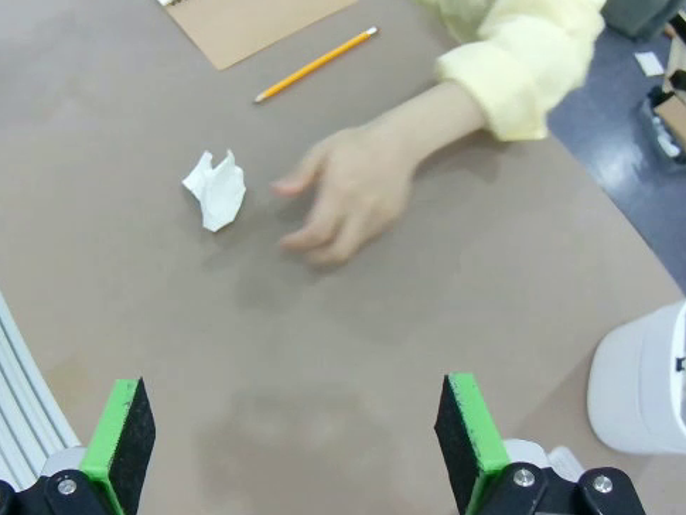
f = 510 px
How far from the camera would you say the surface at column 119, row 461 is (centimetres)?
10.2
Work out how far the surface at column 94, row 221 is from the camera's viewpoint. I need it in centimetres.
47.5
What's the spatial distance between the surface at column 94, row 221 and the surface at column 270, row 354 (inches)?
8.8
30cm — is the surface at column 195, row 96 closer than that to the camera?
no
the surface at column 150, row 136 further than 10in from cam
yes
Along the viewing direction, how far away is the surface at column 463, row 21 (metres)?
0.624
